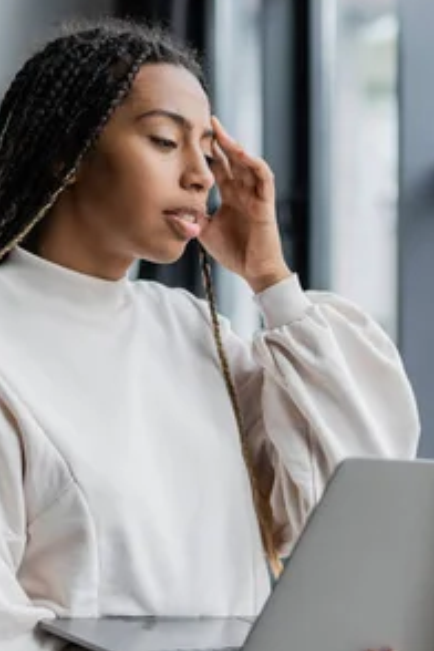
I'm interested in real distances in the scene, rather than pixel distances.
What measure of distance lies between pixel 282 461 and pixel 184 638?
255mm

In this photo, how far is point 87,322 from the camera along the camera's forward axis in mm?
1381

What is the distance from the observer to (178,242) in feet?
4.58

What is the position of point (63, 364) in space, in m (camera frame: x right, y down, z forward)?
(-0.12, 0.03, 1.33)

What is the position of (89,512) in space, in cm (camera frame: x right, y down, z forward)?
(-10, 14, 125)

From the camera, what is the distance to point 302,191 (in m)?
3.55

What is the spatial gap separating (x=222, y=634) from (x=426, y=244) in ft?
5.37

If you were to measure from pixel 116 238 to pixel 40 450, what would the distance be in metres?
0.23

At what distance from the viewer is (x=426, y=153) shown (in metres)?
2.79

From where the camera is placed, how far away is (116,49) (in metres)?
1.41

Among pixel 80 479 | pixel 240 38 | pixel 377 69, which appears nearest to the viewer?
pixel 80 479

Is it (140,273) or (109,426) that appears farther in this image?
(140,273)

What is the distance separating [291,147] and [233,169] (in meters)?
2.18

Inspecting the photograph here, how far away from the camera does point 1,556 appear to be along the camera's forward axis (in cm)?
120

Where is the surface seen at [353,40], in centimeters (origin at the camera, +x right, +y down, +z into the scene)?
(29, -60, 346)

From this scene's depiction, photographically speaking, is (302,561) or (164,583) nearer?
(302,561)

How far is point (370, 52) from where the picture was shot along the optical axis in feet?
10.9

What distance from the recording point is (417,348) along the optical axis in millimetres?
2788

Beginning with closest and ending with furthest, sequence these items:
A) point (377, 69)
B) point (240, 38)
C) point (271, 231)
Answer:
point (271, 231) < point (377, 69) < point (240, 38)

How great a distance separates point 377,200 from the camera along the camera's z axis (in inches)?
128

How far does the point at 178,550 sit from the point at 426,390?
153 cm

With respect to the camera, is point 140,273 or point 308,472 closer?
point 308,472

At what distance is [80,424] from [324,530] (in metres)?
0.34
